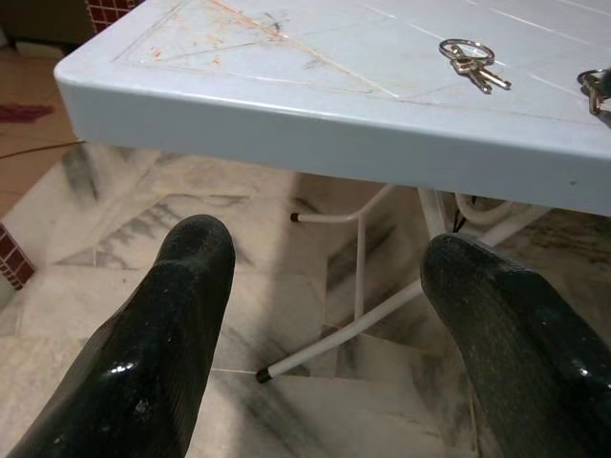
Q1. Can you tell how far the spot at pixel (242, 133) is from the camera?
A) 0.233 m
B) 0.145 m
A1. A)

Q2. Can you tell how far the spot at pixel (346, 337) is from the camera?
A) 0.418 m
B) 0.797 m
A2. B)

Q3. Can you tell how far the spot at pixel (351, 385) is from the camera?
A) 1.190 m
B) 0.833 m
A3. B)

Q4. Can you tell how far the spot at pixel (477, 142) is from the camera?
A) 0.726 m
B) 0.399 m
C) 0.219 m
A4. C)

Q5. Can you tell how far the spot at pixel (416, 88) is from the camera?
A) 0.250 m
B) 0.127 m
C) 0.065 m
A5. A)

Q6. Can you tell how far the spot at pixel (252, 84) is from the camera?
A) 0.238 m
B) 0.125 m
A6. A)

